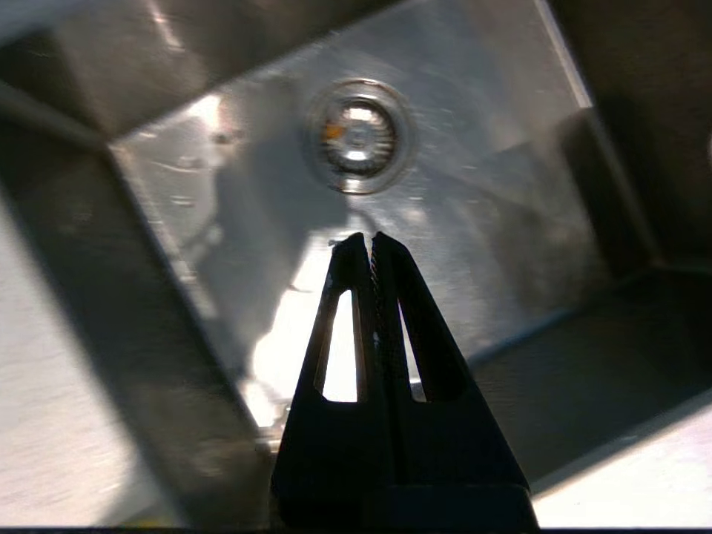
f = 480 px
### Work out how far the point at column 283, row 158 is from the round drain @ column 357, row 137. Use inches. No need to be exact. Digits only.
3

### Which is nearer to the camera, would you say: the point at column 587, row 353 or the round drain @ column 357, row 137?
point at column 587, row 353

### Which of these is closer to the viewer: the point at column 691, row 469 or the point at column 680, row 174?
point at column 691, row 469

### Of the two, the point at column 463, row 99 and the point at column 12, row 442, which one is farther back?
point at column 463, row 99

